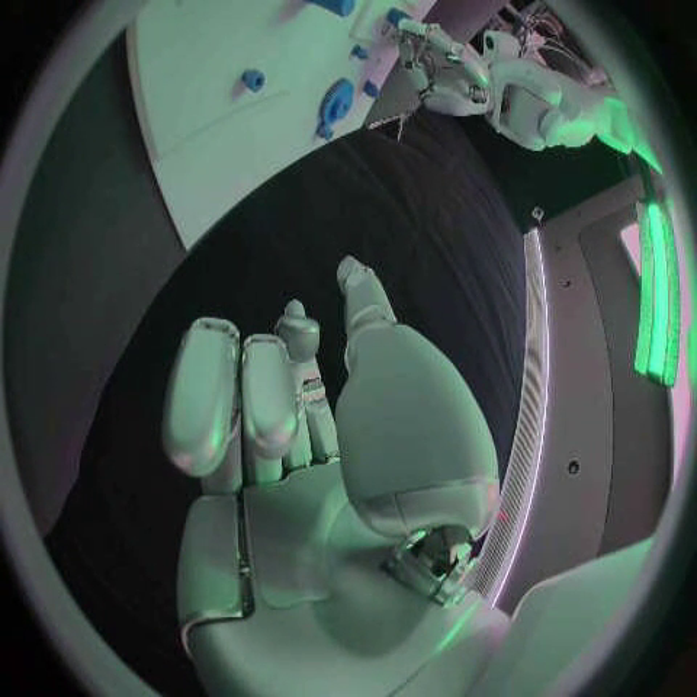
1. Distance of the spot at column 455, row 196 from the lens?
I'd estimate 116.2 cm.
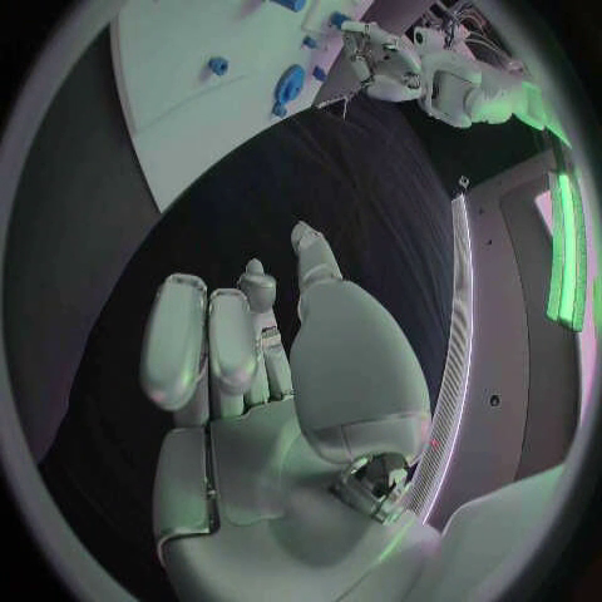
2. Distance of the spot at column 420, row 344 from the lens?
I'd estimate 96.0 cm.
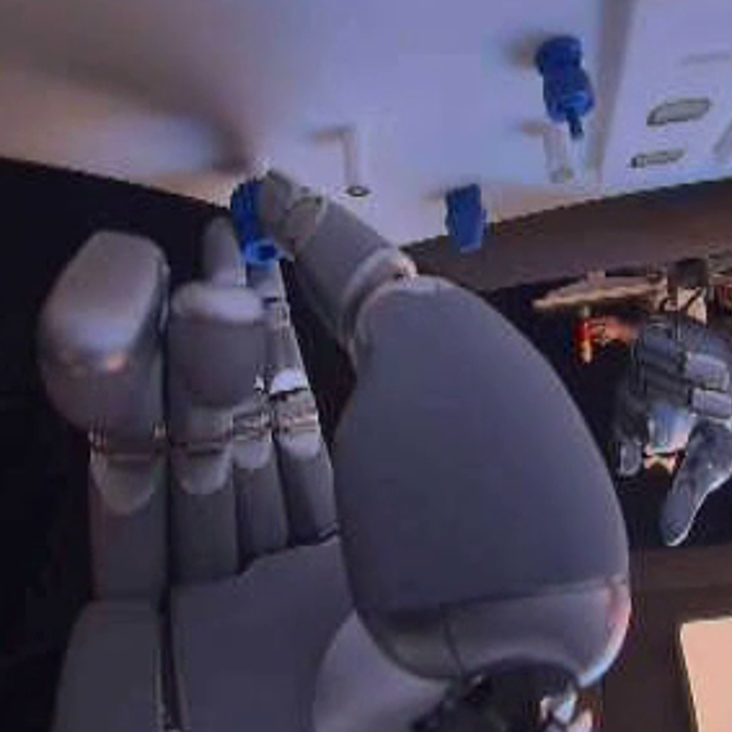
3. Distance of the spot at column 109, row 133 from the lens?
I'd estimate 8.1 cm.
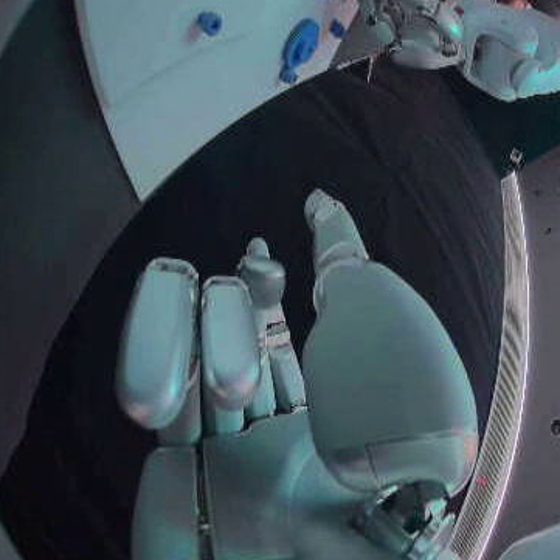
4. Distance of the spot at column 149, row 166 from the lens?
I'd estimate 18.1 cm.
